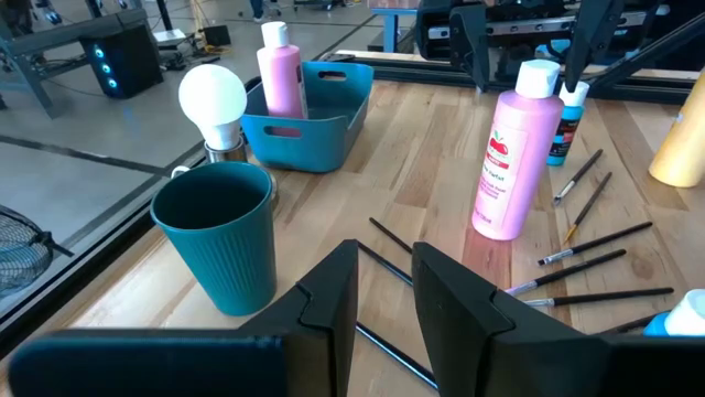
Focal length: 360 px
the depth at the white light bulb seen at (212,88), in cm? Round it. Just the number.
31
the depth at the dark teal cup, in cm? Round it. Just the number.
29
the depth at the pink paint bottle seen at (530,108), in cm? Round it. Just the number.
27
